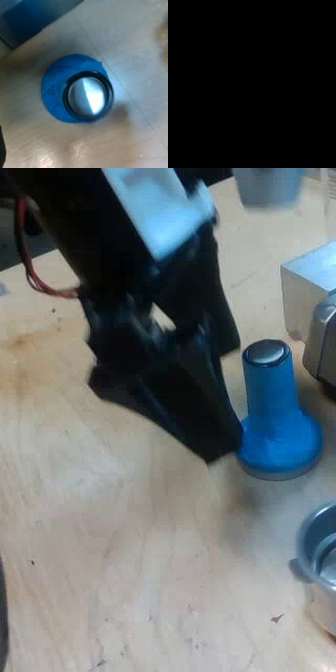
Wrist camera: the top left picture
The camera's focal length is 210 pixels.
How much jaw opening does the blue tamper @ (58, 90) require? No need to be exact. 5 centimetres
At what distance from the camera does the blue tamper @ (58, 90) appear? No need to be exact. 15 centimetres
